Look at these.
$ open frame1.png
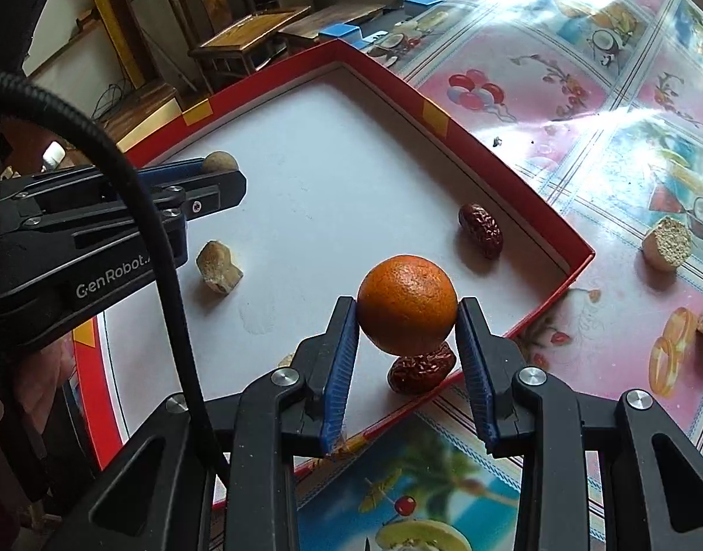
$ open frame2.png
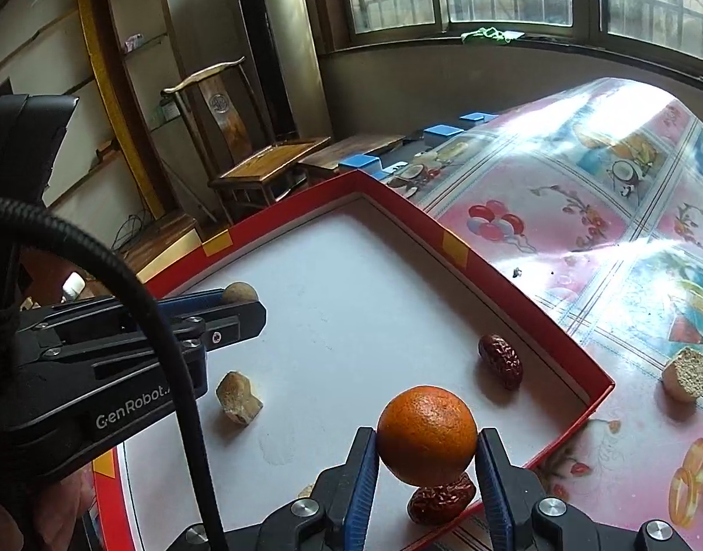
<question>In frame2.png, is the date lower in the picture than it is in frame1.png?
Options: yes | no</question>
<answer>yes</answer>
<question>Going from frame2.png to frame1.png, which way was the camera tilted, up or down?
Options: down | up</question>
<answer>down</answer>
